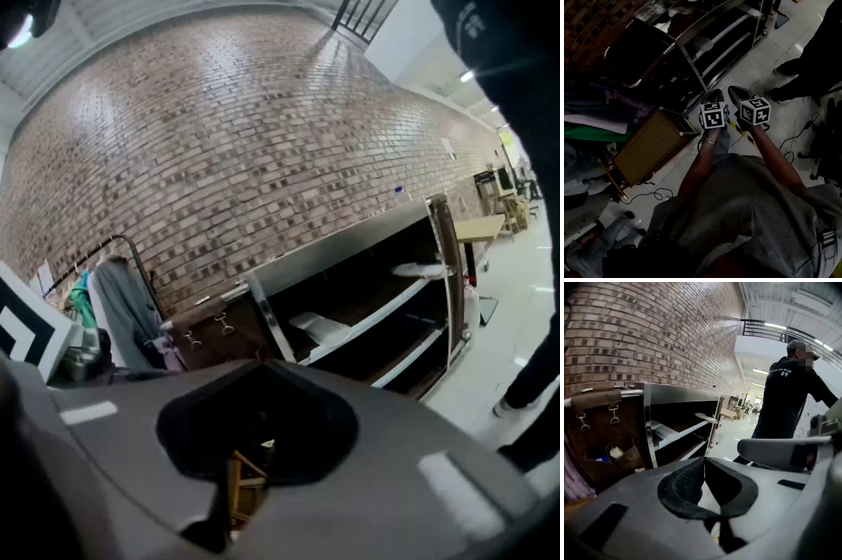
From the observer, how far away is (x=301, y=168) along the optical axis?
35.65 inches

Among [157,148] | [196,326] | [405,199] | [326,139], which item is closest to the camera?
[196,326]

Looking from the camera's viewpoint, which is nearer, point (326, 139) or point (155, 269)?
point (155, 269)

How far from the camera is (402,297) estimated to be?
0.541 m

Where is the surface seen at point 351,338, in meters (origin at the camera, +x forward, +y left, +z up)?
(0.488, -0.227, -0.183)

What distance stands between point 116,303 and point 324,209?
1.120 m

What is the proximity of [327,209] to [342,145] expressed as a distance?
538 millimetres

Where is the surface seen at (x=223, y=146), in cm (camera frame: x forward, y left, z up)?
(80.0, 32.7, 81.4)

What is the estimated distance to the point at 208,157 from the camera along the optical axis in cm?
79.0

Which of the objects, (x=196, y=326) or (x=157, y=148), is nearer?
(x=196, y=326)

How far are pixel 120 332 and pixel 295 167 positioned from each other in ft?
3.857

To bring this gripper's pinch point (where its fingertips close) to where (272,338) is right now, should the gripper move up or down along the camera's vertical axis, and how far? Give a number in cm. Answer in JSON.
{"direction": "down", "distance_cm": 10.7}

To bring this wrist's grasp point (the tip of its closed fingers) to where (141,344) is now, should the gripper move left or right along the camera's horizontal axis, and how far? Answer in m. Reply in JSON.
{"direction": "left", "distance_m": 0.478}

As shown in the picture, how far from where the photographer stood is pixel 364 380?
22.77 inches

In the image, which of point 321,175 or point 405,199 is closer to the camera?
point 405,199

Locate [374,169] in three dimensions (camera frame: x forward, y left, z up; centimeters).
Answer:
(100.4, -70.8, 80.2)

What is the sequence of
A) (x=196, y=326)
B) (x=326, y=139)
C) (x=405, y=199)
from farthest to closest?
(x=326, y=139) > (x=405, y=199) > (x=196, y=326)

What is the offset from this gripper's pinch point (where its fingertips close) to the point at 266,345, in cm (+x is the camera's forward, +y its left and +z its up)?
(34.3, 2.2, -13.6)

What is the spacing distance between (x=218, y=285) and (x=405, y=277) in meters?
0.915

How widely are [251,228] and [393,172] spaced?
1211 mm

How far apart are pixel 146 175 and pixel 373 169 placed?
5.035ft

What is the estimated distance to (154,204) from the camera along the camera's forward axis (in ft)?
2.466

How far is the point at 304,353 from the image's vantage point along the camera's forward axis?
19.54 inches

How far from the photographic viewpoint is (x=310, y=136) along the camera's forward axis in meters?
0.898

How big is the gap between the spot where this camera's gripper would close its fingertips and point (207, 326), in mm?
351

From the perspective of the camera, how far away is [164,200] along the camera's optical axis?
0.764m

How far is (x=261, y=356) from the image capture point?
0.444 metres
